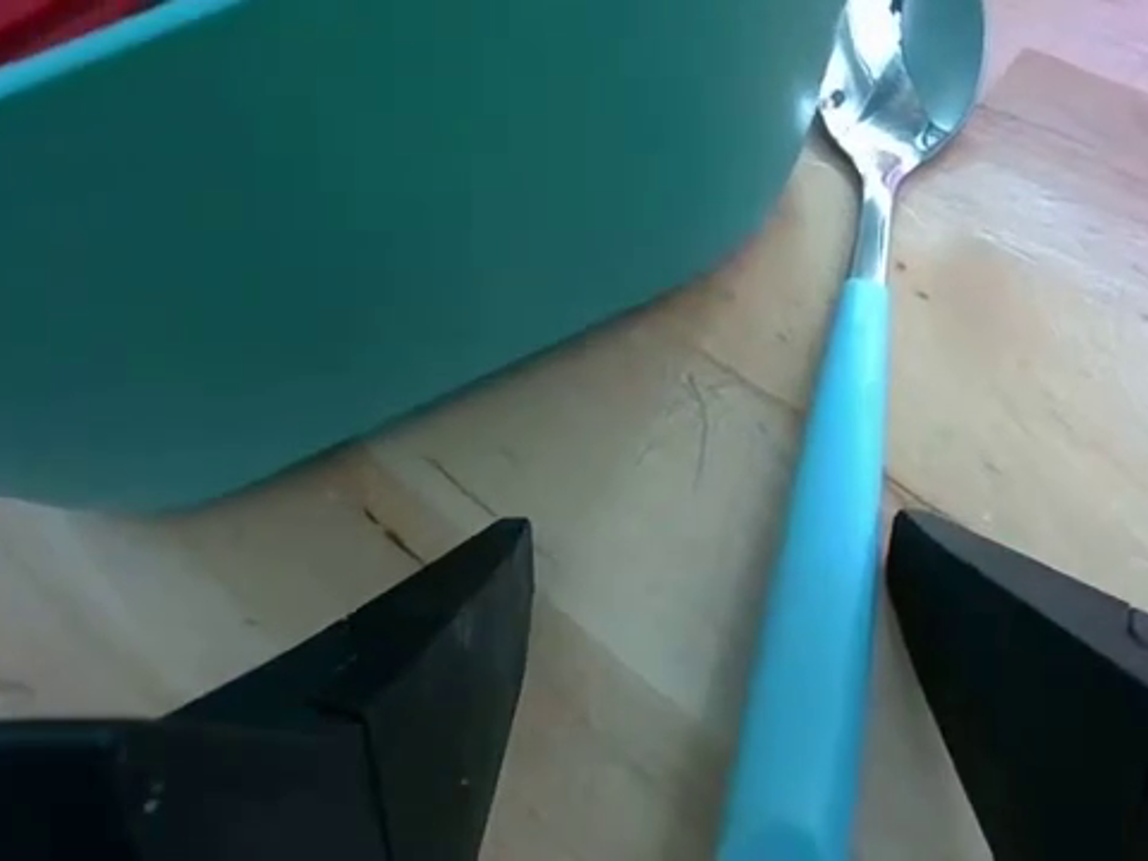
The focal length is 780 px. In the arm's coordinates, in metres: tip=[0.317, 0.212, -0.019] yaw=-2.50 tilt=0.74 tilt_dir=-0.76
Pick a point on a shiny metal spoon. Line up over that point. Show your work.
Shiny metal spoon: at (905, 70)
Where the gripper would land: (737, 565)
Offset right in the picture ≈ 0.032 m
Offset up in the picture ≈ 0.086 m
Picture right, in the arm's axes = (cos(yaw), sin(yaw)) = (cos(-2.50), sin(-2.50)) = (-0.801, -0.598)
Picture up, in the arm's axes = (-sin(yaw), cos(yaw)) = (0.598, -0.801)
Move = offset right × picture right + offset up × picture up = 0.032 × (-0.801, -0.598) + 0.086 × (0.598, -0.801) = (0.026, -0.088) m
Target = tip + move = (0.317, 0.212) + (0.026, -0.088) = (0.343, 0.124) m
Distance to move = √(0.026² + (-0.088)²) = 0.092 m
Lined up to begin with (within 0.02 m)? 0.092 ≥ 0.02, so no
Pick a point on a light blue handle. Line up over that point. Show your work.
Light blue handle: at (809, 692)
Where the gripper would land: (737, 565)
Offset right in the picture ≈ 0.009 m
Offset up in the picture ≈ -0.018 m
Picture right, in the arm's axes = (cos(yaw), sin(yaw)) = (cos(-2.50), sin(-2.50)) = (-0.801, -0.598)
Picture up, in the arm's axes = (-sin(yaw), cos(yaw)) = (0.598, -0.801)
Move = offset right × picture right + offset up × picture up = 0.009 × (-0.801, -0.598) + (-0.018) × (0.598, -0.801) = (-0.018, 0.009) m
Target = tip + move = (0.317, 0.212) + (-0.018, 0.009) = (0.299, 0.221) m
Distance to move = √((-0.018)² + 0.009²) = 0.02012 m
Lined up to begin with (within 0.02 m)? 0.02012 ≥ 0.02, so no
